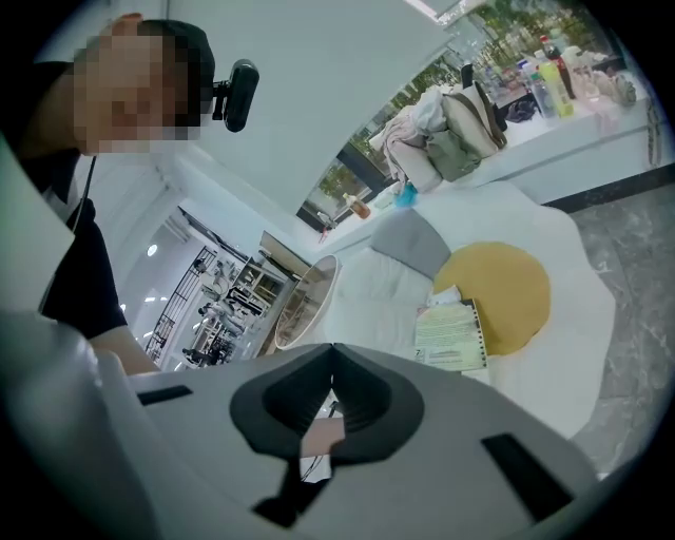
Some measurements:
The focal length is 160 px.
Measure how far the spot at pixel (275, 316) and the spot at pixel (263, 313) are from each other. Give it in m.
roughly 0.536 meters

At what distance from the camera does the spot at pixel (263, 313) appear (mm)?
roughly 2786 millimeters

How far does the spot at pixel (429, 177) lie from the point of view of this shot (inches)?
roughly 20.8 inches

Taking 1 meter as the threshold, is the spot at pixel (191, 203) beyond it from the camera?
yes

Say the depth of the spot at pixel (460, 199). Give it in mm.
roughly 466 millimeters

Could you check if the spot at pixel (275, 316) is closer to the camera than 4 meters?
yes

